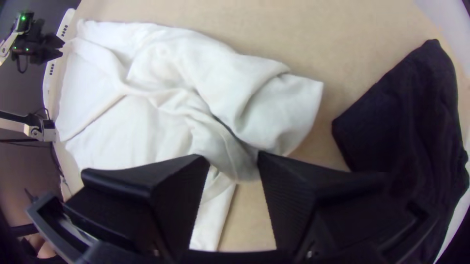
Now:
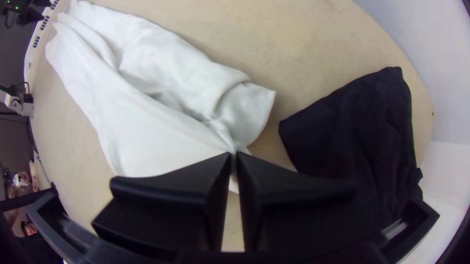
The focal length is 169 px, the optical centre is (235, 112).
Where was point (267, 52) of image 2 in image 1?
[303, 37]
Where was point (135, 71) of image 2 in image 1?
[149, 80]
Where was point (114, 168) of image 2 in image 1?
hidden
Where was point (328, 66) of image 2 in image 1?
[372, 47]
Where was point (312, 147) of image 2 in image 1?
[375, 147]
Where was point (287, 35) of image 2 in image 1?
[320, 16]
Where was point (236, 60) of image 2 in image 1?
[268, 51]
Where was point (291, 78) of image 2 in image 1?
[336, 65]
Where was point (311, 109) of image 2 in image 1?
[367, 100]
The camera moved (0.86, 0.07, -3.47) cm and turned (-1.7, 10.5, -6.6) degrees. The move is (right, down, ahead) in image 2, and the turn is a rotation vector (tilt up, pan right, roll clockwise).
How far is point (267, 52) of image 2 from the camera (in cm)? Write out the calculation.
Same point in image 1: (303, 37)
Lens distortion: too large to triangulate
Depth ≈ 17.4 cm
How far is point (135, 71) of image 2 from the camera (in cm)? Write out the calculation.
Same point in image 1: (149, 80)
Lens distortion: too large to triangulate
Depth ≈ 16.4 cm
